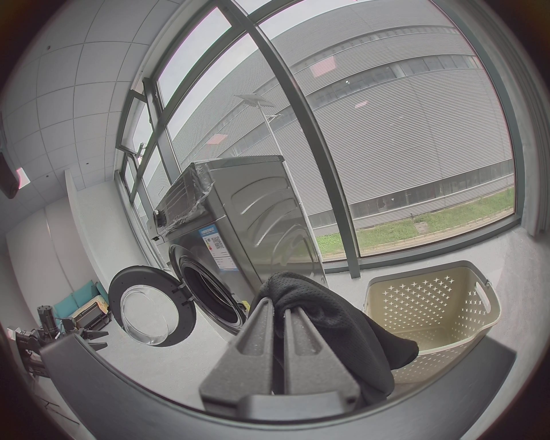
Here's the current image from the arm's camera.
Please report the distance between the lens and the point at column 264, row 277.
approximately 32 centimetres
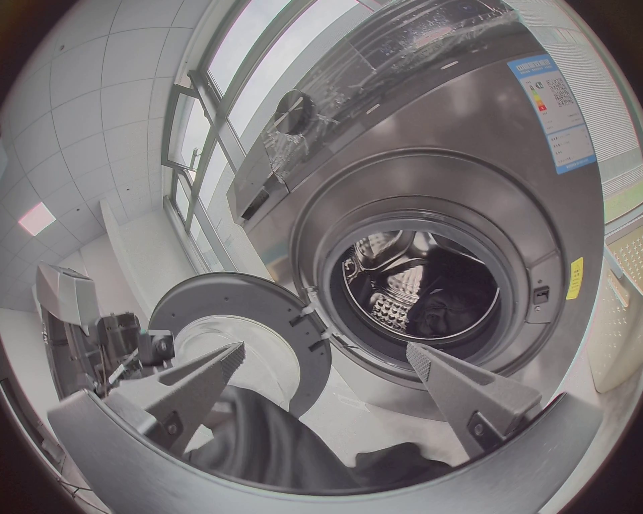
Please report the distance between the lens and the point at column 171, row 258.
approximately 287 centimetres
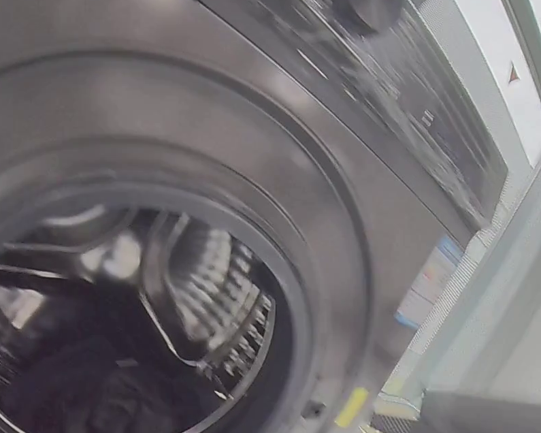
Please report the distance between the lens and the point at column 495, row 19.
approximately 125 centimetres
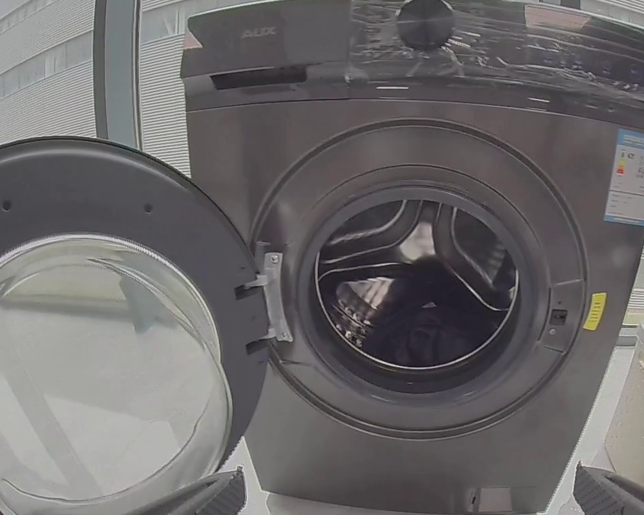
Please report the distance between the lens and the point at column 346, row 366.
approximately 49 centimetres
